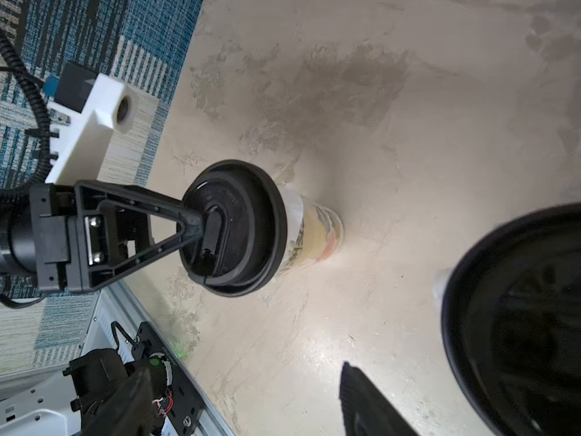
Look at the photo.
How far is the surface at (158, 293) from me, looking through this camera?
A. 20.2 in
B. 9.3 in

A.

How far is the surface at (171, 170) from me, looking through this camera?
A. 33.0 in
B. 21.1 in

B.

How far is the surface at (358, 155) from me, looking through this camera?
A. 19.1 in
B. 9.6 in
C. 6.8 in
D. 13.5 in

D.

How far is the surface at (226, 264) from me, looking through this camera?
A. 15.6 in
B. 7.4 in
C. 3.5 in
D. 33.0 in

B.

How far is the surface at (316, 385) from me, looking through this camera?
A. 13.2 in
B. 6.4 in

A.

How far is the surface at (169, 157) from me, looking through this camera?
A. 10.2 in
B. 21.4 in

B.

